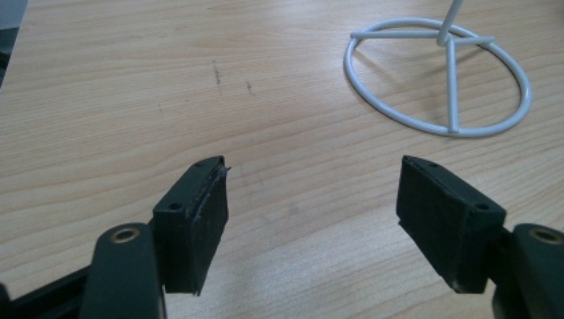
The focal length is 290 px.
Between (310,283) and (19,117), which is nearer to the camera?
(310,283)

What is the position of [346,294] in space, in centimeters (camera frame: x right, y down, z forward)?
(2.9, 6.2, 13.2)

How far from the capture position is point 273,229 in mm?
150

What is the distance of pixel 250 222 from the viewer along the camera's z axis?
0.496 feet

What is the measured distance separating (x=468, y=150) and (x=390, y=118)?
51 mm

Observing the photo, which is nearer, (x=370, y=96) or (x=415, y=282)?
(x=415, y=282)

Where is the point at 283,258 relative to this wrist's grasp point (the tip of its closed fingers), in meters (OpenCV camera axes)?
(-0.009, 0.041, 0.028)

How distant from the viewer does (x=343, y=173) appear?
17.0 cm

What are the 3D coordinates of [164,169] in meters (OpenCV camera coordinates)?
(-0.069, 0.006, 0.169)

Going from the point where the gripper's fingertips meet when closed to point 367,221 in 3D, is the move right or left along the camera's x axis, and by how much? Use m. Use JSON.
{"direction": "right", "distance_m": 0.036}

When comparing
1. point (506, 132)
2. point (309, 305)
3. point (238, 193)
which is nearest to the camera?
point (309, 305)

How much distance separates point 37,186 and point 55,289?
0.452 feet

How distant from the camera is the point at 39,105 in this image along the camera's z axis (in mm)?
197

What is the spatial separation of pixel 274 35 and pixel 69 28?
0.178m

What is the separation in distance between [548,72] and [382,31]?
133 millimetres

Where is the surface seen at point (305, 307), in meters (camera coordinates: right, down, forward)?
(0.010, 0.066, 0.129)

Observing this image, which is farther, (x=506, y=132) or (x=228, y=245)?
(x=506, y=132)

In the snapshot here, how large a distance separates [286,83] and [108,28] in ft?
0.553

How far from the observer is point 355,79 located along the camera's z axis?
21.0 cm

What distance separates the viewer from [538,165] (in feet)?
0.574

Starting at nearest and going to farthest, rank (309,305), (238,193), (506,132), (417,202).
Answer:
(417,202), (309,305), (238,193), (506,132)

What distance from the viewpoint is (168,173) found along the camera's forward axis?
16.8 cm

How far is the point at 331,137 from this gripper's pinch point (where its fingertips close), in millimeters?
77

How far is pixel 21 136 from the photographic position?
0.182 metres

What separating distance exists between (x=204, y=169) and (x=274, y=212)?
2.86 inches

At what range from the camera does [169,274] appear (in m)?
0.071

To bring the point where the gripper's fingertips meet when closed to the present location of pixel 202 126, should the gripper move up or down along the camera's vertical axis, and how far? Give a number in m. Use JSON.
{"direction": "up", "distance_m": 0.029}
